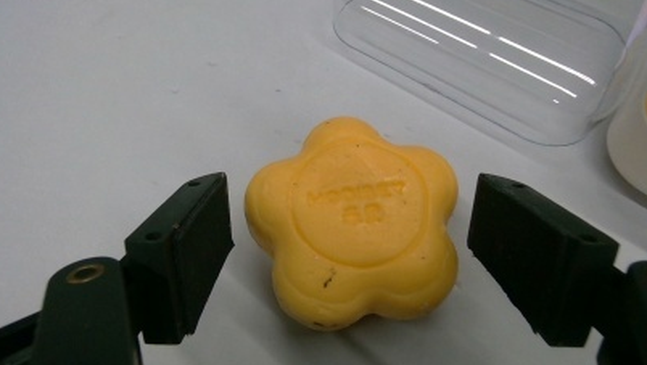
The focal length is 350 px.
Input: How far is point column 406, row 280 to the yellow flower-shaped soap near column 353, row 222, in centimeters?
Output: 1.9 cm.
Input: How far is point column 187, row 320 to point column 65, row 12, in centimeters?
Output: 19.8 cm.
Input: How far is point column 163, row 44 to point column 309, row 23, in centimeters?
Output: 7.4 cm.
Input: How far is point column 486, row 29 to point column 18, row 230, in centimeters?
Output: 22.2 cm.
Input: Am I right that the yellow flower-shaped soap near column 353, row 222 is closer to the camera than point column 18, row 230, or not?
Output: Yes.
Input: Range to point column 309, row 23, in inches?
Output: 7.0 in.
